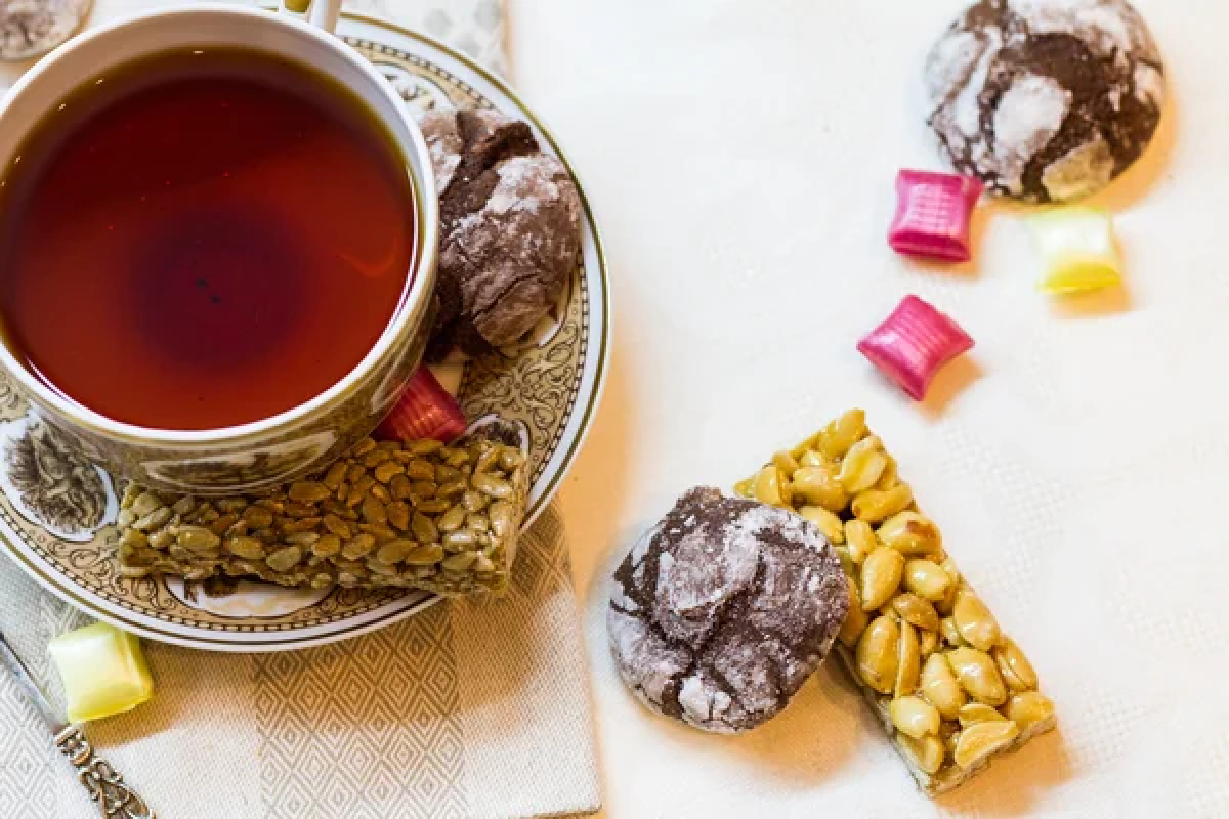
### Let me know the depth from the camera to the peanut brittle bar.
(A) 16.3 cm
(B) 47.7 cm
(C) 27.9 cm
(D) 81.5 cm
(B)

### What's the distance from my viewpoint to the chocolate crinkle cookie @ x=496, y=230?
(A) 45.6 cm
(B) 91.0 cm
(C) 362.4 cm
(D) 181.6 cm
(A)

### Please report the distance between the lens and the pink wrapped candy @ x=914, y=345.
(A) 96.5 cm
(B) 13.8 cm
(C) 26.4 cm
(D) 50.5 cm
(D)

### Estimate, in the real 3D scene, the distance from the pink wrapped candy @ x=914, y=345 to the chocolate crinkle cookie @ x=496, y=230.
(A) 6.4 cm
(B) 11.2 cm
(B)

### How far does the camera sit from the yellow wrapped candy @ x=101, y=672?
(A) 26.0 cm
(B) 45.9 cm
(B)

